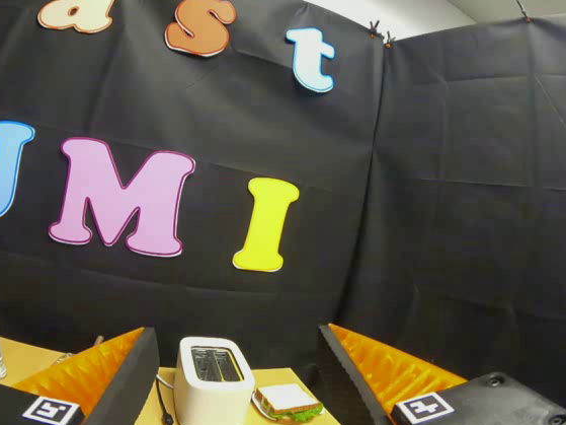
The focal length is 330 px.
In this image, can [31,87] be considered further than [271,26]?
No

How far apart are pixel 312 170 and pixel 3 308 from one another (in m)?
1.08

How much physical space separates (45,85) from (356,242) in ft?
3.83

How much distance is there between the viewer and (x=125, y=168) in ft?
2.58

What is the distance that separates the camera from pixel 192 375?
1.551 feet

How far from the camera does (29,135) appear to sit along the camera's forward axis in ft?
2.13

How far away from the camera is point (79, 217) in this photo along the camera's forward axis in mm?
725

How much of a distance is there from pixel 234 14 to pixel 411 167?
870 millimetres

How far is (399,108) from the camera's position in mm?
1145

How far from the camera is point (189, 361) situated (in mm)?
520

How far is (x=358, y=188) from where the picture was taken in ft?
3.76

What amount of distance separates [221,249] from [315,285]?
0.36 meters

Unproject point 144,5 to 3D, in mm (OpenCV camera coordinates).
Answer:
(-439, -781, 804)

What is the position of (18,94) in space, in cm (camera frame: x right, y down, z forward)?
(-73.0, -36.4, 62.8)

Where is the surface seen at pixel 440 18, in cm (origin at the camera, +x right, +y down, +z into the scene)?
(148.1, -184.1, 213.0)

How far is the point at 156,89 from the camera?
823 millimetres

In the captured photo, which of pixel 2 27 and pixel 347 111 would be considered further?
pixel 347 111

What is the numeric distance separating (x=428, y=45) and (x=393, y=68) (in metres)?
0.21

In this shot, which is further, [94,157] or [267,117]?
[267,117]

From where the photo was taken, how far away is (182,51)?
33.97 inches

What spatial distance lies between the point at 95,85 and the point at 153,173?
344mm
